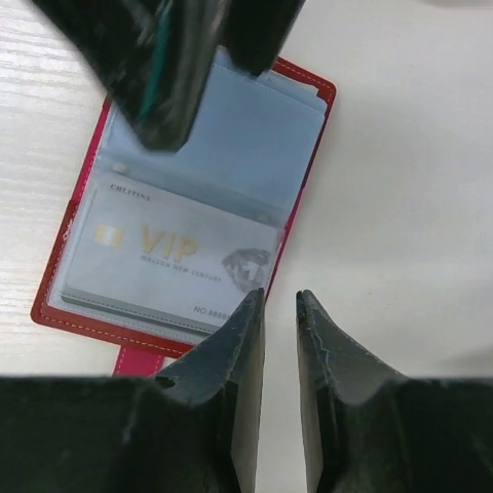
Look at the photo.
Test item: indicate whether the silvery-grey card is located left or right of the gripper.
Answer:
left
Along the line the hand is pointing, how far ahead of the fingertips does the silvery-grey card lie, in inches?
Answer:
1.8
